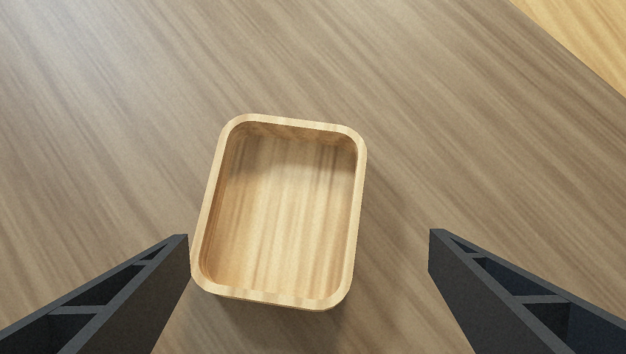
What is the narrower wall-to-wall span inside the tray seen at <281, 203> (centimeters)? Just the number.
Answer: 5
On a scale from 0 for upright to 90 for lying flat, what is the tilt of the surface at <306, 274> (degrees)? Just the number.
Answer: 90
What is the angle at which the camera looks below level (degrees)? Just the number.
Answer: 70
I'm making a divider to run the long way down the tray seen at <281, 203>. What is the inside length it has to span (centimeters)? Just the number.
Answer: 7
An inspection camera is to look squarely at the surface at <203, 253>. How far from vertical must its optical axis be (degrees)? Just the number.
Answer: 90
